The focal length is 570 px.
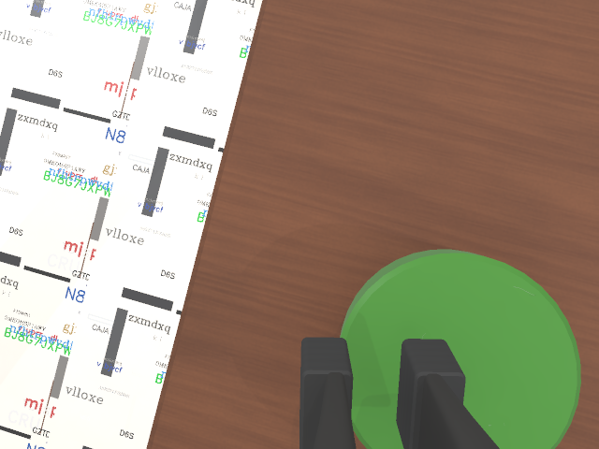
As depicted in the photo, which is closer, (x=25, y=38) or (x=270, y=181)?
(x=270, y=181)

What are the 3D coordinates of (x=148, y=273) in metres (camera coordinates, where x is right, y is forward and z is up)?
(-0.223, 0.842, -0.073)

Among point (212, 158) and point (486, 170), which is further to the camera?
point (212, 158)

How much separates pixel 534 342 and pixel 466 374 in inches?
0.66

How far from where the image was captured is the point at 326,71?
0.16 m

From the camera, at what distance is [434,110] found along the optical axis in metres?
0.15

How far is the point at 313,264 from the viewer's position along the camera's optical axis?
157 mm

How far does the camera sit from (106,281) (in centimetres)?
84.9

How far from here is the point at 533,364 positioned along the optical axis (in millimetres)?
129

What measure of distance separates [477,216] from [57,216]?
81.7 centimetres

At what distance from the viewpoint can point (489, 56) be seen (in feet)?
0.50

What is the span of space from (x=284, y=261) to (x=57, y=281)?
791 mm

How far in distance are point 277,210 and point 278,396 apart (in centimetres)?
5.2

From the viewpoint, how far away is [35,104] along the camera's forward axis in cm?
86.1

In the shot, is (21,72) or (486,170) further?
(21,72)

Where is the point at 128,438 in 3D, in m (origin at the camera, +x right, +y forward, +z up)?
(-0.254, 0.846, -0.317)

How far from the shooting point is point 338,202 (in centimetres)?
15.6

